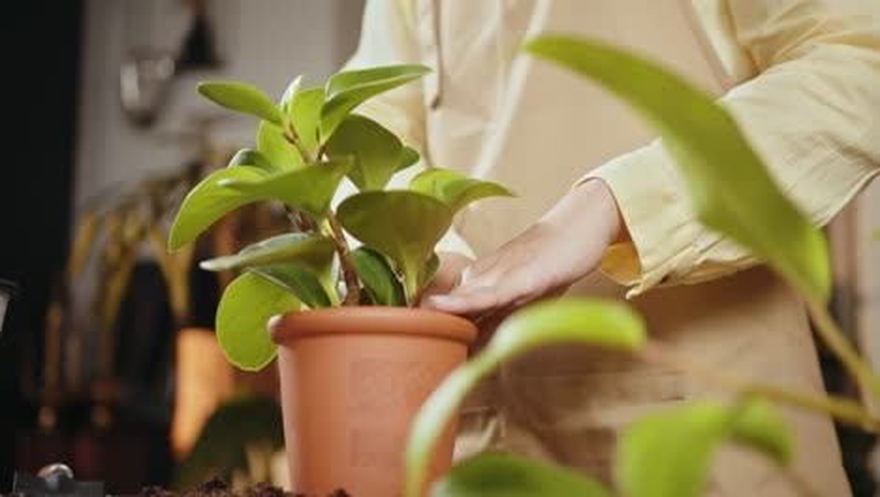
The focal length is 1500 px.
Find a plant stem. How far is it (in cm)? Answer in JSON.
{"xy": [333, 226], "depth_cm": 106.3}
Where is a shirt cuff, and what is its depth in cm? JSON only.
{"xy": [647, 219], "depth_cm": 117.9}
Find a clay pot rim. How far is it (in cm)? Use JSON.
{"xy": [371, 324], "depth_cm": 100.0}
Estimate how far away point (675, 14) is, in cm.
143.1
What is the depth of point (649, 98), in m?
0.703
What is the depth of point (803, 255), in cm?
70.7
